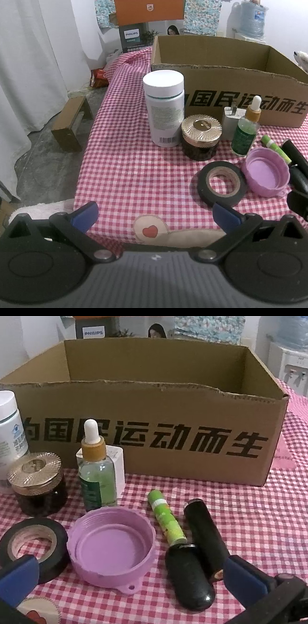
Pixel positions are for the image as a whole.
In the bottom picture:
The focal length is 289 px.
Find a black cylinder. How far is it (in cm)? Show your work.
Position in the image: (204, 536)
Endpoints: (194, 544), (219, 532)
Span in the image = √((219 - 194)² + (544 - 532)²) = 28 px
Real span ≈ 2.3 cm
Distance = focal length × real span / span in the image = 289 × 2.3 / 28 = 23.7 cm
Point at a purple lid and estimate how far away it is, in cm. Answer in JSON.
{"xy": [111, 550], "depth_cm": 25.1}
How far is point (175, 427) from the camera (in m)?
0.282
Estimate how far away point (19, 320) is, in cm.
125.8
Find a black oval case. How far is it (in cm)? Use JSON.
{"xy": [189, 577], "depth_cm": 21.4}
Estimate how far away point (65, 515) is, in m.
0.290
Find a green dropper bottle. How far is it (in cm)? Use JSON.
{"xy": [97, 475], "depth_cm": 24.9}
